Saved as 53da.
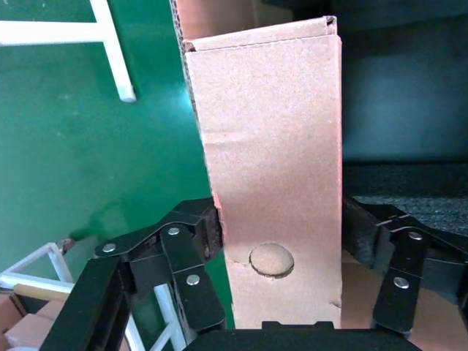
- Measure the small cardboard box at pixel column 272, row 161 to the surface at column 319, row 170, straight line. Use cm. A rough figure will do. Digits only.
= 2
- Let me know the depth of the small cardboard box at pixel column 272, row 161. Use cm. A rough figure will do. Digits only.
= 13
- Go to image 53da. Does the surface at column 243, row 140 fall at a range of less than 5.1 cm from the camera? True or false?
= false
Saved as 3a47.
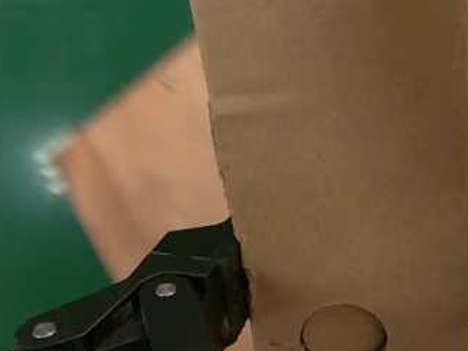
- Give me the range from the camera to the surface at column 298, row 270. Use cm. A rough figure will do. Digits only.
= 14
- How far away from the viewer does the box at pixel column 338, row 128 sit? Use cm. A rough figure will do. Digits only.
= 13
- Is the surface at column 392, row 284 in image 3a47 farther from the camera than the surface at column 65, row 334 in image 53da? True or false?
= true
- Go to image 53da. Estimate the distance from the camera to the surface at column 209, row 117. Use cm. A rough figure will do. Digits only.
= 13
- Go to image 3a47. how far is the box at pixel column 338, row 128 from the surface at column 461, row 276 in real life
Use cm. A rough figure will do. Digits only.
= 4
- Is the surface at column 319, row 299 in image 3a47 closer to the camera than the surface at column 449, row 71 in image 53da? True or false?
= true
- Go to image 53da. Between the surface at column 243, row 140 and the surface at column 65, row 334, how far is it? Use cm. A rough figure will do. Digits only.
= 8
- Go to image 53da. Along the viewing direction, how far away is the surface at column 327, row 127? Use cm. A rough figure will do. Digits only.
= 12
